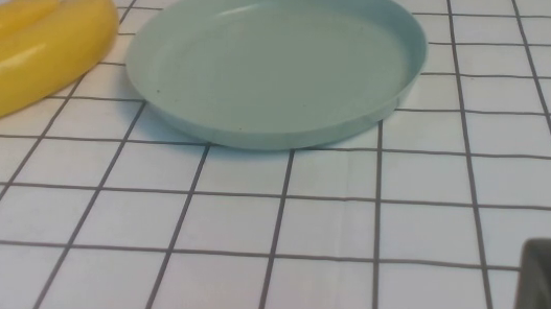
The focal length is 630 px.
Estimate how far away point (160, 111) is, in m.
0.364
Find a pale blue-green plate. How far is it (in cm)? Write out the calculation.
Location: (274, 57)
Edge pixels: (127, 64), (423, 64)
Apparent size = 423 - 127 = 296 px
Actual size ≈ 18.7 cm
Distance from the camera = focal length * actual size / apparent size = 630 * 18.7 / 296 = 39.8 cm
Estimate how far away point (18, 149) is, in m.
0.364
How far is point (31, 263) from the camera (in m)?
0.301
